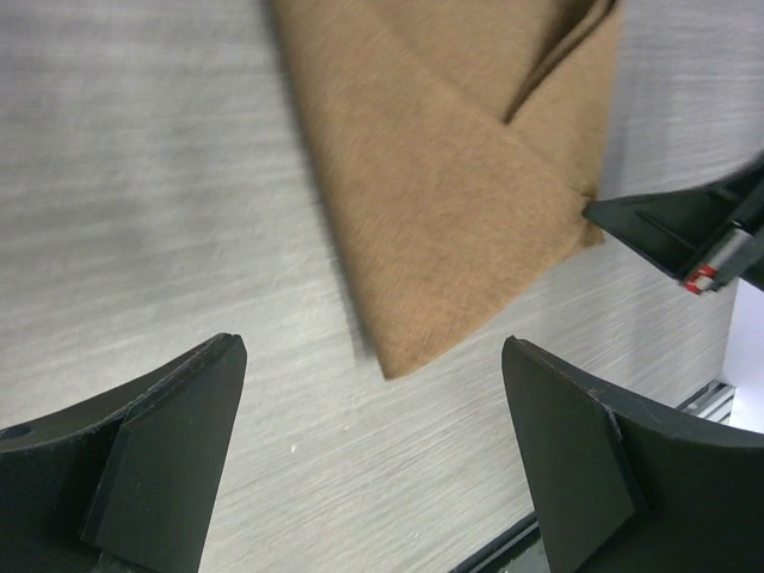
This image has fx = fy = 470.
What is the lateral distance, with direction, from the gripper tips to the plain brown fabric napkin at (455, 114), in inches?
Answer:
Best guess: 1.8 inches to the right.
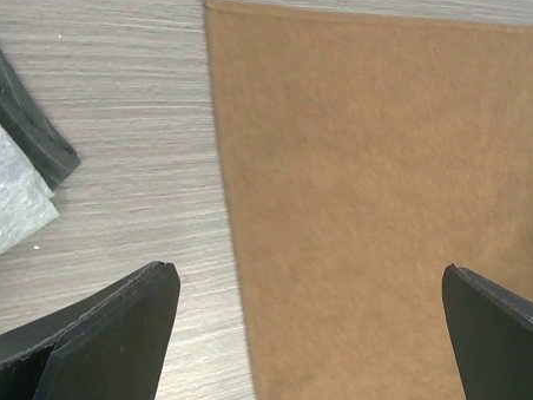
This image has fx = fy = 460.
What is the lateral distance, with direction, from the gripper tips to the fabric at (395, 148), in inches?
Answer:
Best guess: 3.4 inches to the right.
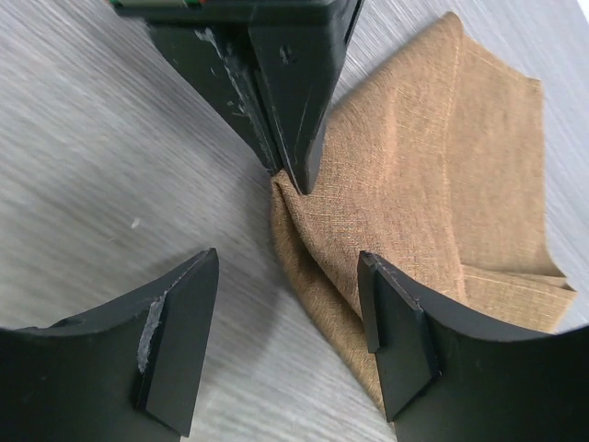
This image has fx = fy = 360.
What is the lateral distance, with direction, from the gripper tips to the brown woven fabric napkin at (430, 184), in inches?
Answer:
Best guess: 3.6 inches to the right.
